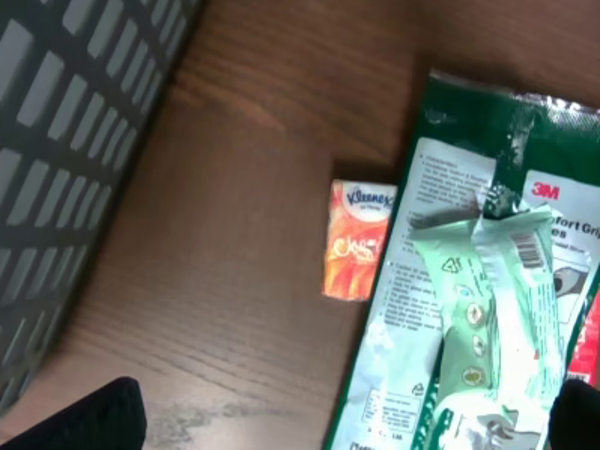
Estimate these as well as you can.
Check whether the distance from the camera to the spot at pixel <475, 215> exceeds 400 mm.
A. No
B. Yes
A
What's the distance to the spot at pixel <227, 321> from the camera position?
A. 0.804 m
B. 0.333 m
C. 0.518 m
B
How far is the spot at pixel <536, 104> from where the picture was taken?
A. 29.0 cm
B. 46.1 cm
A
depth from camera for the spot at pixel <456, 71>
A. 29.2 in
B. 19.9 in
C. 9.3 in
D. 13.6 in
D
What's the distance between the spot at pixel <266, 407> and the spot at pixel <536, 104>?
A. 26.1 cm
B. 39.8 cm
A
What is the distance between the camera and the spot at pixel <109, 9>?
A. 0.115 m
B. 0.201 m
B
